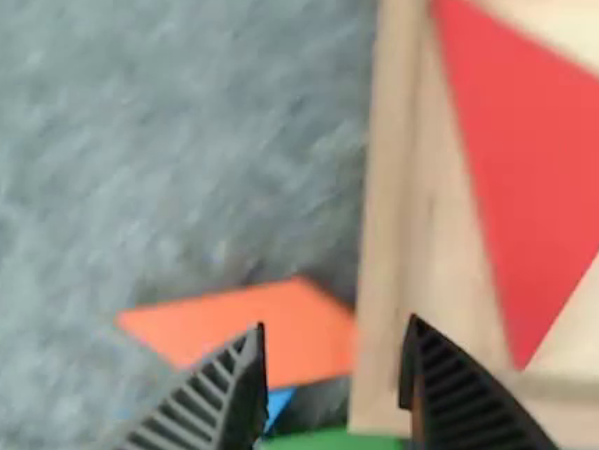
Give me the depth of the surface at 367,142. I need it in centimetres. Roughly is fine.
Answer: 17cm
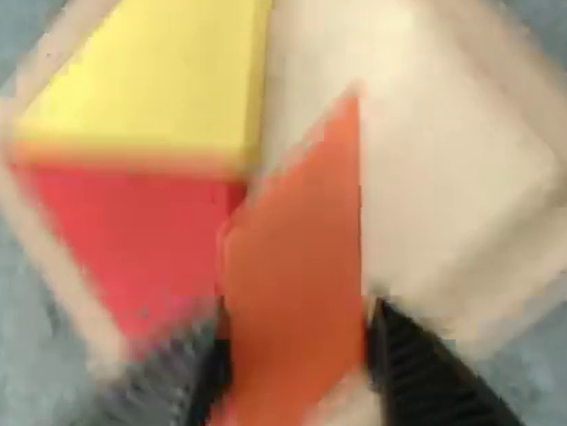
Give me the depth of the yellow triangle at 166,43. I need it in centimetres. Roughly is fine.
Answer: 15cm
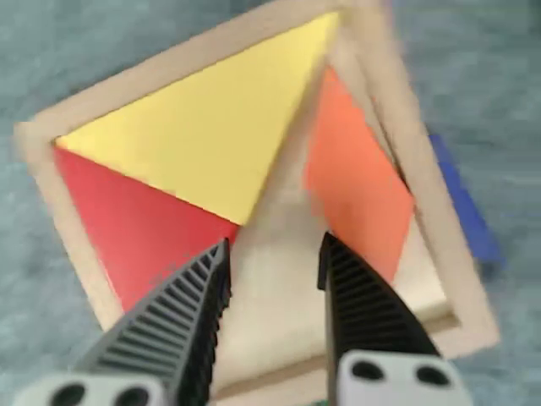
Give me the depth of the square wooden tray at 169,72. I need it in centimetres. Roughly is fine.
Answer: 12cm
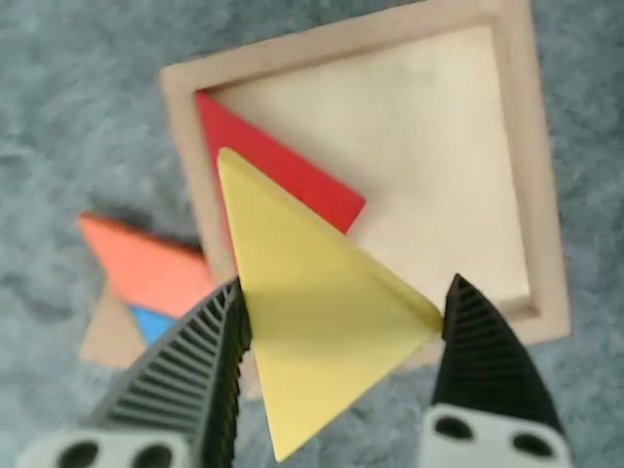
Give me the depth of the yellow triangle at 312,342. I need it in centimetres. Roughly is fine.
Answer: 12cm
